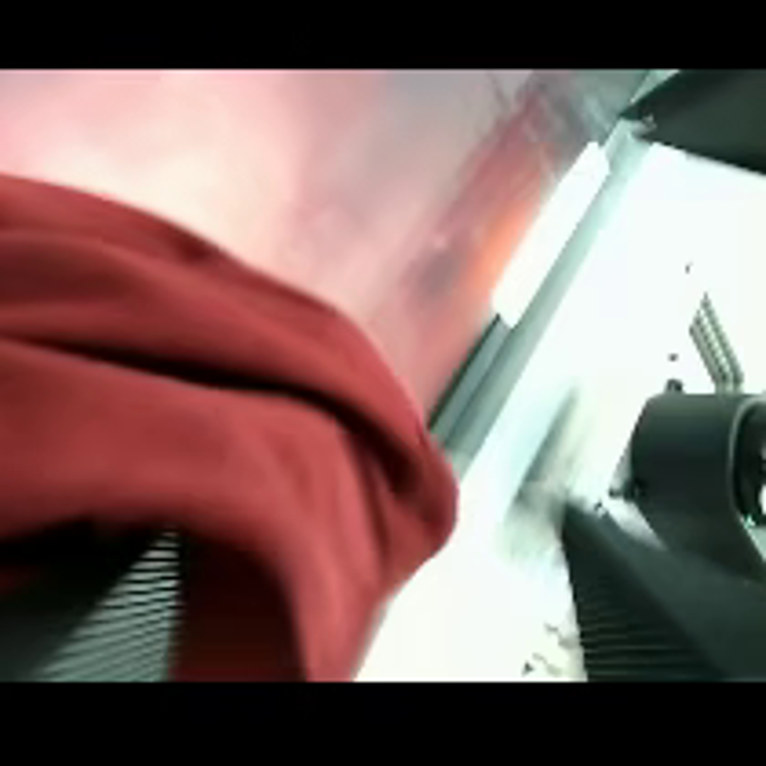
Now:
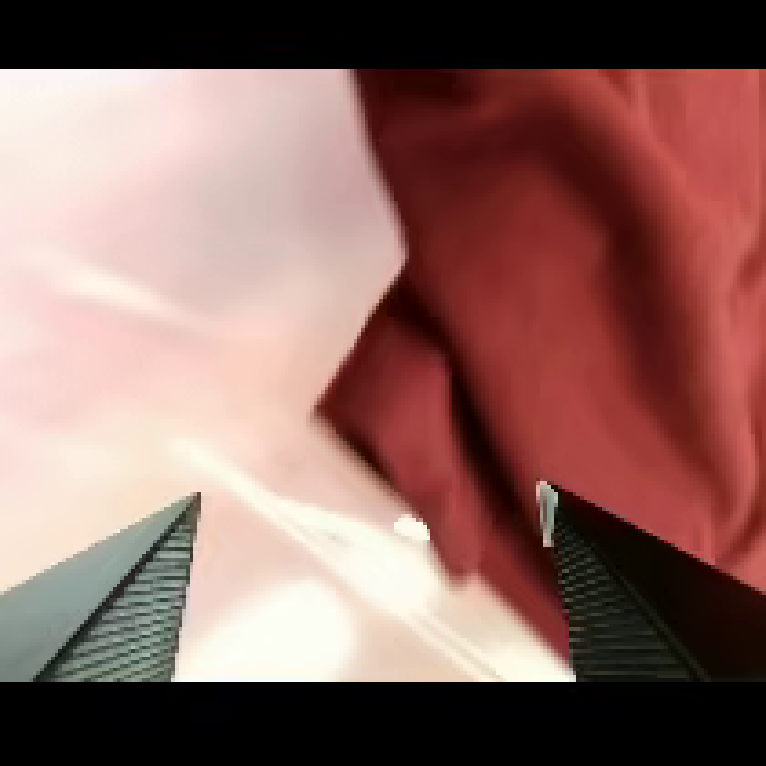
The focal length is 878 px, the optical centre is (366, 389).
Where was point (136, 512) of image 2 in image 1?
out of view
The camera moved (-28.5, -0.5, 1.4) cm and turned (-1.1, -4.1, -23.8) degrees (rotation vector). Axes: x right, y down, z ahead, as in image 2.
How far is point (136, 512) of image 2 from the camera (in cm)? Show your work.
Match in image 1: out of view, so can't triangulate
Estimated depth ~ 17.3 cm
